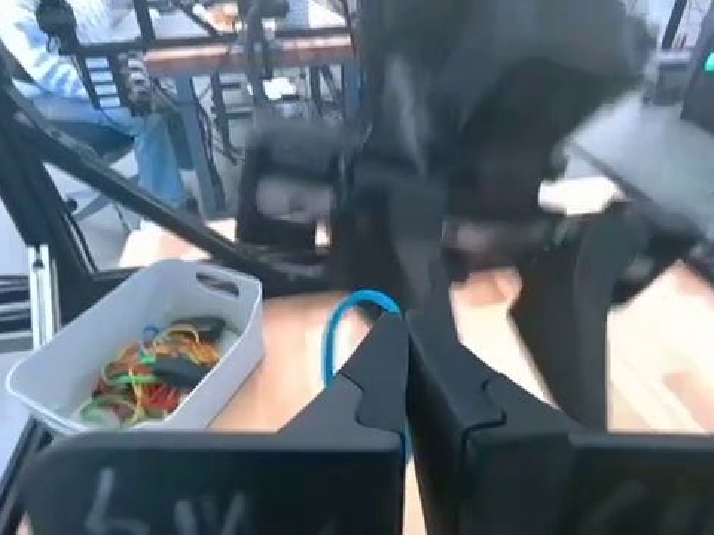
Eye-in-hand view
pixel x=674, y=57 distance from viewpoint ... 152.1 inches
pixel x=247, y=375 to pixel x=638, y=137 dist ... 134.7 inches
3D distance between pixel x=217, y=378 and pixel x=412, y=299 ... 12.2 inches
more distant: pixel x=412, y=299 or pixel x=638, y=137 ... pixel x=638, y=137
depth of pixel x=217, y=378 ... 16.3 inches
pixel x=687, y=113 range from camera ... 130.7 inches
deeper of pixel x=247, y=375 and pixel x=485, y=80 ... pixel x=247, y=375
